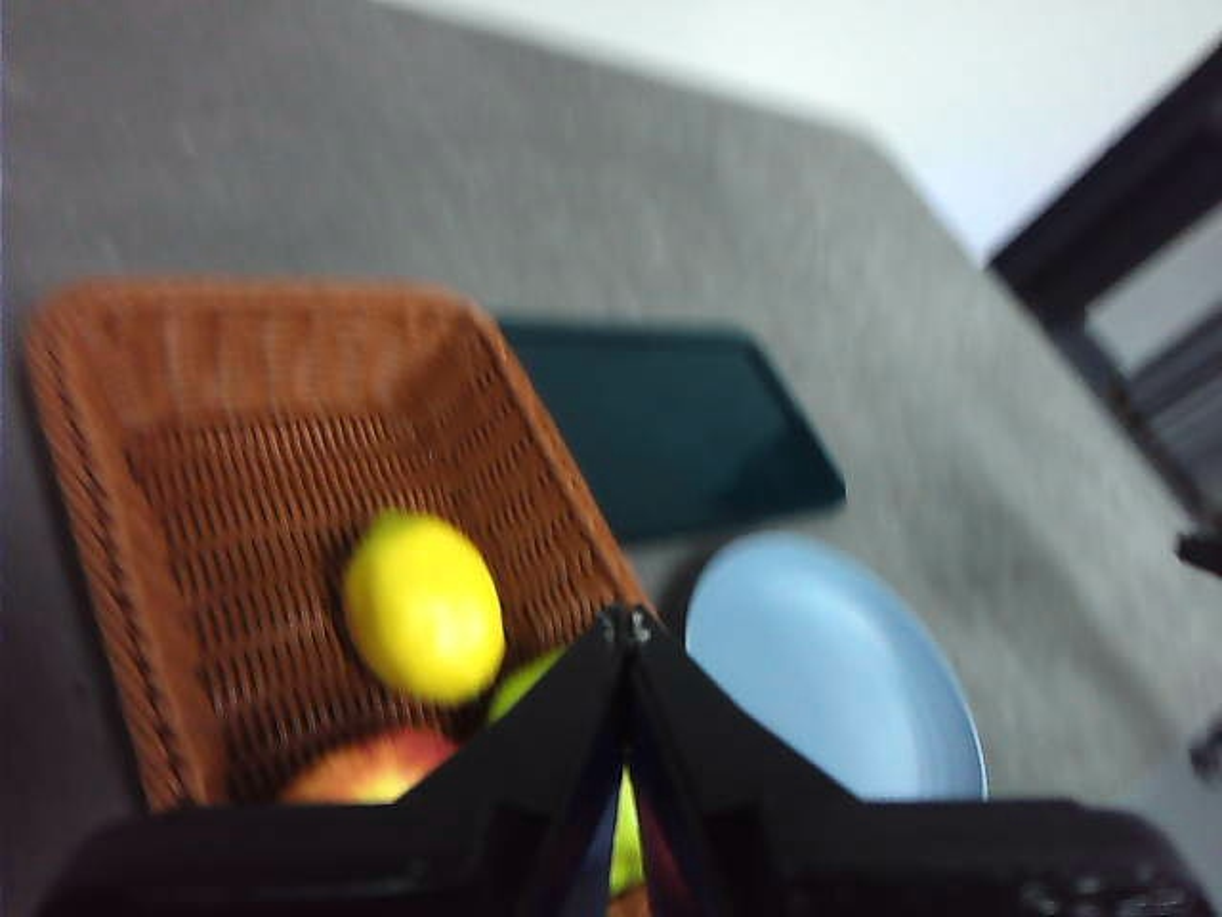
| object width the lemon @ (422, 602) (cm) | 5.5 |
